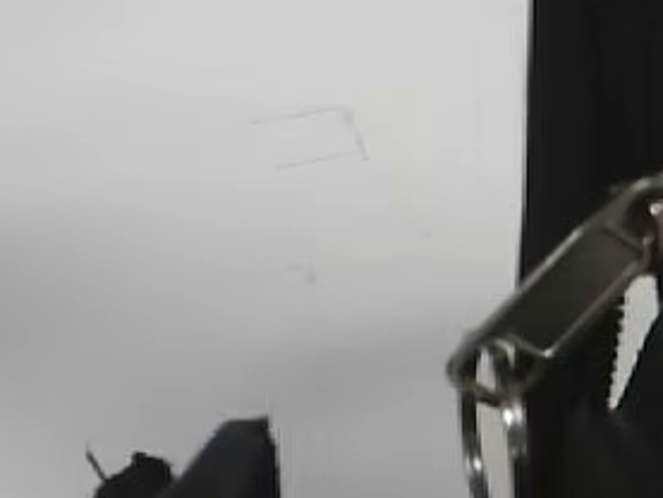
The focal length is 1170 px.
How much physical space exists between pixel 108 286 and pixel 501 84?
170 mm

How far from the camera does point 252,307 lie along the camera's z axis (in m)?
0.400

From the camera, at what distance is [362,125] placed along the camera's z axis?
17.79 inches

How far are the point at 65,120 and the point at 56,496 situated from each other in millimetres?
156

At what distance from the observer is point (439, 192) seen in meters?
0.427

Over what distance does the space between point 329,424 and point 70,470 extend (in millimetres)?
78

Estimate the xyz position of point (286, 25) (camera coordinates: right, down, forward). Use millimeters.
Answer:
(-18, -92, 486)

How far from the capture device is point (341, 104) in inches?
18.09

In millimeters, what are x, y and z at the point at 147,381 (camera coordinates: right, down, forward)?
(-58, 43, 382)

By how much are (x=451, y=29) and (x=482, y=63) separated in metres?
0.024

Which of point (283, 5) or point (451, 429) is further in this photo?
point (283, 5)

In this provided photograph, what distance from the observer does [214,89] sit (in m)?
0.464

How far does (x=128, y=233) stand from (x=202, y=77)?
81mm

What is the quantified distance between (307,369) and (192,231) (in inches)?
2.82

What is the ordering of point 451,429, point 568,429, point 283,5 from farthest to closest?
point 283,5 > point 451,429 > point 568,429

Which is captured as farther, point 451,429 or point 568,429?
point 451,429

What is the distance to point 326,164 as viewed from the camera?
441 mm

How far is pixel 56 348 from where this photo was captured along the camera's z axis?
1.277 ft

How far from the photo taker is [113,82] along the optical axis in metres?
0.465

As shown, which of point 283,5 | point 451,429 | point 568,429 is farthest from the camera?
point 283,5

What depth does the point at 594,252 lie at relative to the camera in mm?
117

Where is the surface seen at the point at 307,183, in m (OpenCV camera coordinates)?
(-0.009, -0.024, 0.435)
